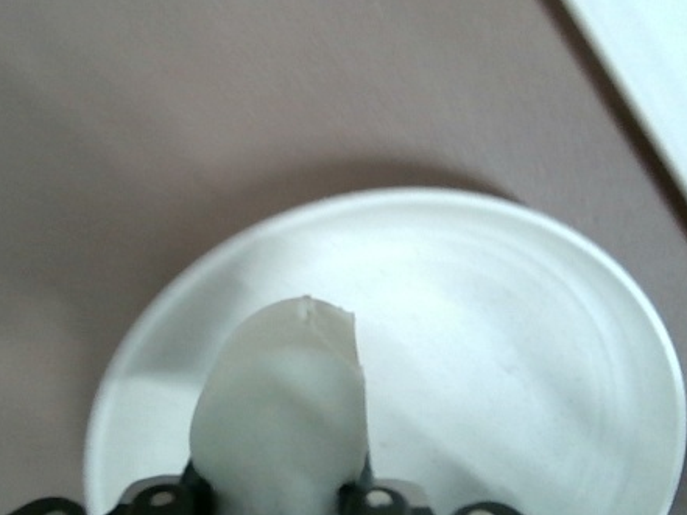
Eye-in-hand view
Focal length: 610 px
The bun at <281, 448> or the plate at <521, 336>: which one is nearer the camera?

bun

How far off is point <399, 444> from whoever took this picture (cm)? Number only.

20.7

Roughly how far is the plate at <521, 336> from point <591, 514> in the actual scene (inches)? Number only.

3.0

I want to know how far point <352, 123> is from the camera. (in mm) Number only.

184

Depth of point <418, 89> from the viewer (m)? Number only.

0.183

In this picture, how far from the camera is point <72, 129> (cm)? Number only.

17.5

